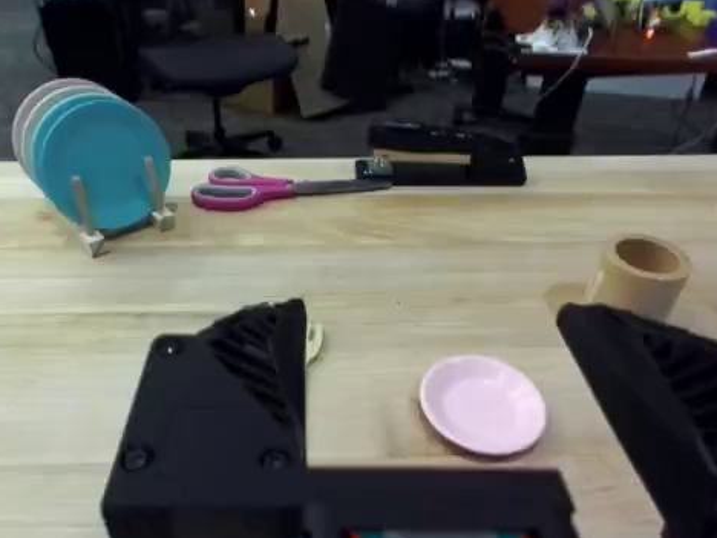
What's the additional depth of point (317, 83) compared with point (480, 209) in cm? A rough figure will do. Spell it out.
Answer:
two hundred twenty-nine centimetres
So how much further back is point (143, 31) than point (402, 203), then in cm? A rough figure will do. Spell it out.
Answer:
one hundred sixty-four centimetres
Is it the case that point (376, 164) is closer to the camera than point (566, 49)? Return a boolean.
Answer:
true
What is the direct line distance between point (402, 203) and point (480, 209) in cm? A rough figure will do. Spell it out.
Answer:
eight centimetres
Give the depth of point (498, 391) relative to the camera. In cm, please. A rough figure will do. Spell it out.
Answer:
thirty-eight centimetres
